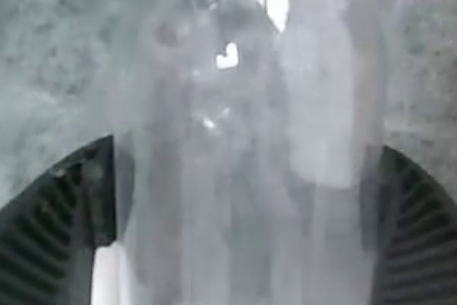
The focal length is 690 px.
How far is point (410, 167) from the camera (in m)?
0.120
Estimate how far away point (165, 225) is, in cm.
12.5
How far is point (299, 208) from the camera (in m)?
0.126
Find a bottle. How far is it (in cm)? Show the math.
Location: (248, 70)
Opposite edges: (113, 123), (380, 123)
Size in the image = 380 - 113 = 267 px
True size ≈ 5.0 cm
Depth = focal length * true size / size in the image = 690 * 5.0 / 267 = 12.9 cm
